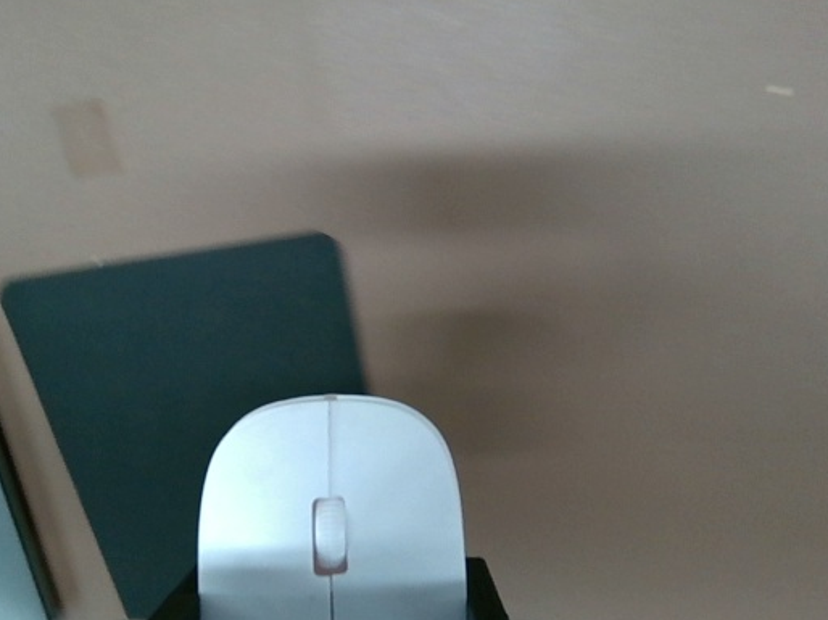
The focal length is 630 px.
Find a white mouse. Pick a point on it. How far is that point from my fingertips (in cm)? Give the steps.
Where the fingertips would meet: pixel (341, 586), depth ≈ 16.4 cm
White mouse: pixel (331, 559), depth ≈ 13.5 cm
Forward = object depth - fingertip depth = 13.5 - 16.4 = -2.9 cm
Right of the fingertips ≈ 0.0 cm
Down from the fingertips ≈ -1.7 cm
Total distance = √(forward² + right² + down²) = √((-2.9)² + 0.0² + (-1.7)²) = 3.4 cm
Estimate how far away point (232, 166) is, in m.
0.253
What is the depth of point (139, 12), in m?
0.235
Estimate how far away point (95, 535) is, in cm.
33.2
